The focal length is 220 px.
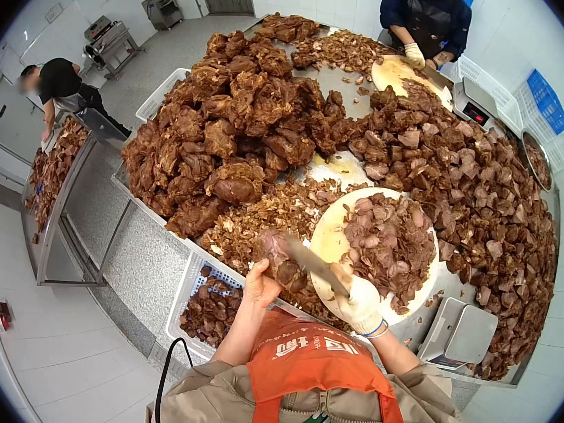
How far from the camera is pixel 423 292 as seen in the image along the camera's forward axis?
547 millimetres

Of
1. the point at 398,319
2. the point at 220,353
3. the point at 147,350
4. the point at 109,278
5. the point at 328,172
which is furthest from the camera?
the point at 109,278

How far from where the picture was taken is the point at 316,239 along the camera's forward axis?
63.2cm

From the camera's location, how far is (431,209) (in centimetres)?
58.6

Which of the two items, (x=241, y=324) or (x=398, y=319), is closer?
(x=241, y=324)

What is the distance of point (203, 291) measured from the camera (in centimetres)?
114.1

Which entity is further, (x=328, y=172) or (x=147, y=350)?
(x=147, y=350)

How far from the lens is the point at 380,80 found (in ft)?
2.575

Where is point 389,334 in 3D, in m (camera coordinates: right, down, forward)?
(0.213, 0.243, 0.343)

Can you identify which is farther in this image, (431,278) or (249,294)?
(431,278)

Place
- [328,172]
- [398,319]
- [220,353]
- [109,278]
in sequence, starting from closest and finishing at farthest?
[220,353] < [398,319] < [328,172] < [109,278]

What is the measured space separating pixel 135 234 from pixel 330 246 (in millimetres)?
1802

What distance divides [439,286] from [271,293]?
23.31 inches

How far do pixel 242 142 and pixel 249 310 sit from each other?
0.510m

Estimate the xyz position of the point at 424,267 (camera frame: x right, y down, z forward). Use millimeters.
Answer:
(423, 164, 531)

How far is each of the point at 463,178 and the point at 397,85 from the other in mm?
511

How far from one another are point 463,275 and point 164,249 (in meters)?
1.876

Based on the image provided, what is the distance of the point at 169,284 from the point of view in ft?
4.845

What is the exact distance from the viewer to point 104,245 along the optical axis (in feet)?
5.360

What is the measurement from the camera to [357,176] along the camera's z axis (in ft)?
2.300

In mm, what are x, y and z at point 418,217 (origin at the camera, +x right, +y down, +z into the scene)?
(416, 19, 568)

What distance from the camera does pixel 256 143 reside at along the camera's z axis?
65.9cm

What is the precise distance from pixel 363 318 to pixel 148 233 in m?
1.826
